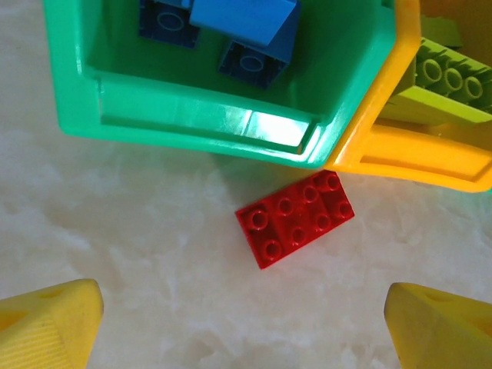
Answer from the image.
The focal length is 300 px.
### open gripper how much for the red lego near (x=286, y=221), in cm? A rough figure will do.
Around 3 cm.

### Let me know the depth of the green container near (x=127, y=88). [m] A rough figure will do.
Around 0.11 m.

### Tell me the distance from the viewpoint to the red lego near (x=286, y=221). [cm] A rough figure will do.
Around 16 cm.

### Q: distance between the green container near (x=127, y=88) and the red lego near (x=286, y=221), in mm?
Around 96 mm.

